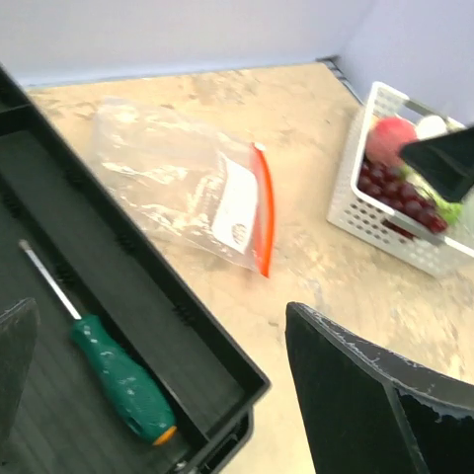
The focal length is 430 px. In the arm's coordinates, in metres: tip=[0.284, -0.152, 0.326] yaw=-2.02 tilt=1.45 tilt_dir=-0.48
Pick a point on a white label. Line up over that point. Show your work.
White label: at (232, 226)
Spot straight below the gripper: (117, 397)
Error right in the picture: about 0.135 m
Error up in the picture: about 0.240 m
Picture right, in the arm's axes = (cos(yaw), sin(yaw)) = (cos(-2.02), sin(-2.02)) = (-0.434, -0.901)
Picture up, in the arm's axes = (-sin(yaw), cos(yaw)) = (0.901, -0.434)
Move = error right * picture right + error up * picture up = 0.135 * (-0.434, -0.901) + 0.240 * (0.901, -0.434) = (0.158, -0.226) m
Target = tip + move = (0.284, -0.152) + (0.158, -0.226) = (0.442, -0.378) m
Length of the move = sqrt(0.158^2 + (-0.226)^2) = 0.276 m
Lined up before moving (within 0.02 m)? 0.276 >= 0.02, so no
